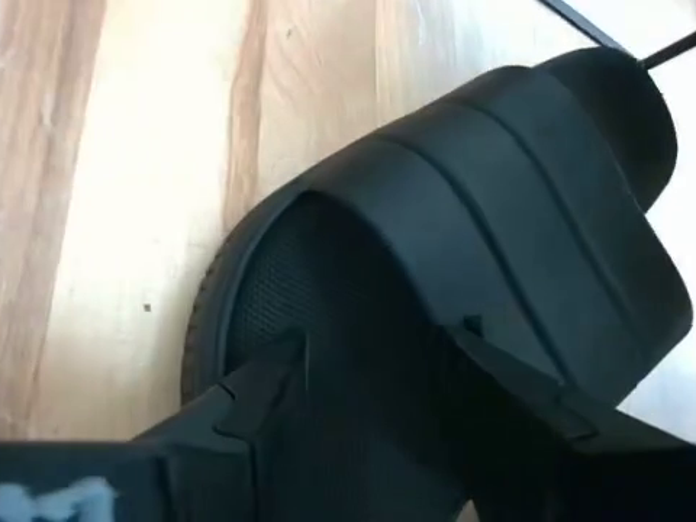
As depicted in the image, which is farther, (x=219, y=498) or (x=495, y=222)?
(x=495, y=222)

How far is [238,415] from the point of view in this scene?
0.205 ft

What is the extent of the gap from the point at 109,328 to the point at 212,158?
0.05m

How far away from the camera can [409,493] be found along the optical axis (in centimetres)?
11.7

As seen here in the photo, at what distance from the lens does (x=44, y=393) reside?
91 millimetres

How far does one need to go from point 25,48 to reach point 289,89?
70mm

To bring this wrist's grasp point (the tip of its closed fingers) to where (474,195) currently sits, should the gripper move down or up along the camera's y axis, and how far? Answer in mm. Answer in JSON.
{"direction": "up", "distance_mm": 35}

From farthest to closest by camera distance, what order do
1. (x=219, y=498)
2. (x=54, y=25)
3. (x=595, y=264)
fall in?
(x=595, y=264) → (x=54, y=25) → (x=219, y=498)

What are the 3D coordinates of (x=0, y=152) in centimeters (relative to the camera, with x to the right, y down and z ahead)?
(-7.4, -2.3, 9.6)

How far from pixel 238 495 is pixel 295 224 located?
7.6cm

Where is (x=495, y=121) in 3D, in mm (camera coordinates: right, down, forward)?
(40, -38, 129)

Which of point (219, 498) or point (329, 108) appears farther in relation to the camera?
point (329, 108)

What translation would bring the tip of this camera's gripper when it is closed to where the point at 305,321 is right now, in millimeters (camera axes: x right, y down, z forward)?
(-16, -4, 6)

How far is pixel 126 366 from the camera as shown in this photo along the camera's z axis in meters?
0.10

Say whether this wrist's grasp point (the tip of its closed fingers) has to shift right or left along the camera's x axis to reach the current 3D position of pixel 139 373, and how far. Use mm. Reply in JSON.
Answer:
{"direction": "left", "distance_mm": 52}

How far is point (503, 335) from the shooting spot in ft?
0.38

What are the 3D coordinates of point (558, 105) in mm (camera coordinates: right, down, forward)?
(61, -45, 138)

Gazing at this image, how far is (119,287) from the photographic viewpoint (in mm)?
104

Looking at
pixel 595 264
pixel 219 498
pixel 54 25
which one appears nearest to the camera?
pixel 219 498

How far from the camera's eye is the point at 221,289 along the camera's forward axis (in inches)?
4.24

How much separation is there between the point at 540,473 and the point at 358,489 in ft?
0.20

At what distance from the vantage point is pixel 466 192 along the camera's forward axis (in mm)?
120

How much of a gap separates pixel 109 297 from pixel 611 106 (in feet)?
0.56

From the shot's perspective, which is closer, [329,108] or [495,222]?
[495,222]

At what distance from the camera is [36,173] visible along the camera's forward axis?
9.9 cm

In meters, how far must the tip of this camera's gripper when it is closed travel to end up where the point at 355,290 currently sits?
0.02

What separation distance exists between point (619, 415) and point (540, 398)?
1.0cm
